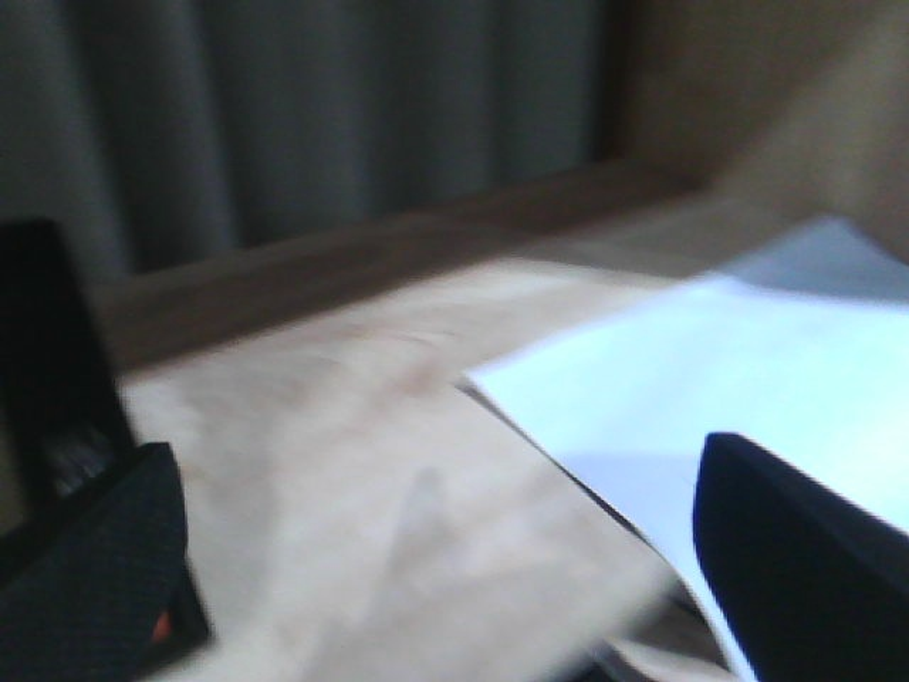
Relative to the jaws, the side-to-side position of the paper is 17cm to the right.
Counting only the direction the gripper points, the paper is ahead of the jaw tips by 21cm.
